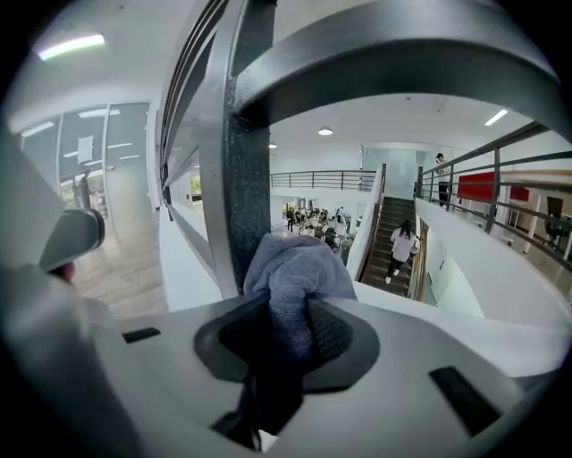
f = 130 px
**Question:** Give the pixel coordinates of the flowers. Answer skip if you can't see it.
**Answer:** skip

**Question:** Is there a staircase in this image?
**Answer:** Yes

